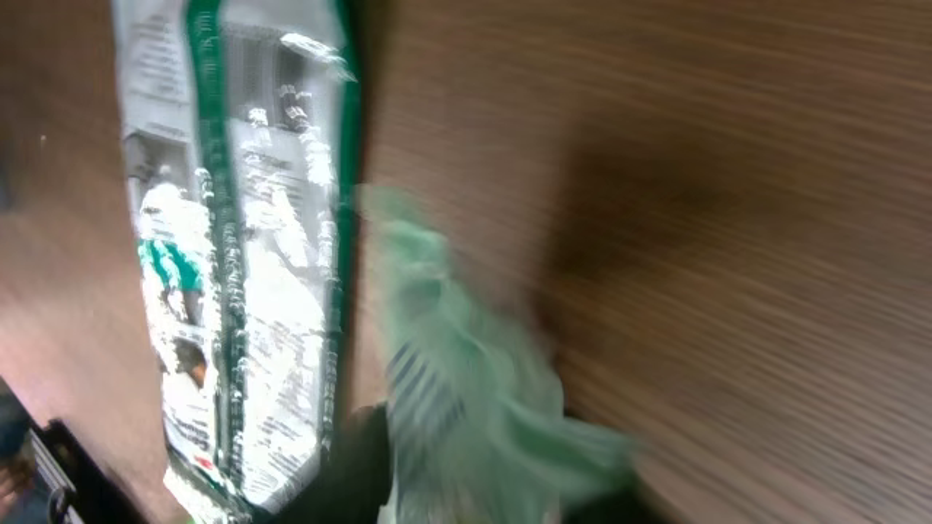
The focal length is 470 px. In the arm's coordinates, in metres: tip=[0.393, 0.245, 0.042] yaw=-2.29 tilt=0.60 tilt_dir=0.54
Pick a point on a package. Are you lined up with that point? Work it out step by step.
Package: pixel (238, 82)
Going straight down, the gripper lands at: (559, 344)
Offset right in the picture ≈ -0.116 m
Offset up in the picture ≈ 0.076 m
Picture right, in the arm's axes = (cos(yaw), sin(yaw)) = (cos(-2.29), sin(-2.29)) = (-0.659, -0.752)
Picture up, in the arm's axes = (-sin(yaw), cos(yaw)) = (0.752, -0.659)
Move = offset right × picture right + offset up × picture up = -0.116 × (-0.659, -0.752) + 0.076 × (0.752, -0.659) = (0.134, 0.037) m
Target = tip + move = (0.393, 0.245) + (0.134, 0.037) = (0.527, 0.282) m
Distance to move = √(0.134² + 0.037²) = 0.139 m
Lined up (within 0.02 m)? 0.139 ≥ 0.02, so no
